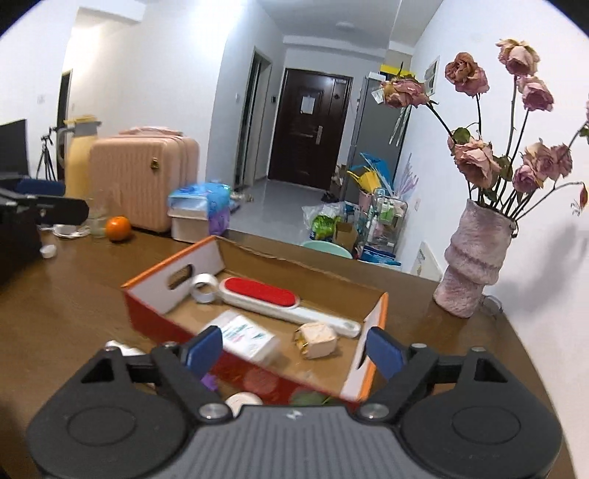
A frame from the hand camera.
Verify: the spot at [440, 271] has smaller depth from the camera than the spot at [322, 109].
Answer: Yes.
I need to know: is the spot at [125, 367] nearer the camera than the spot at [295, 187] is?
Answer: Yes.
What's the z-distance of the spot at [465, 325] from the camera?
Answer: Approx. 49.3 cm.
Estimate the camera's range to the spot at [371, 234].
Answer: Approx. 204.8 cm.
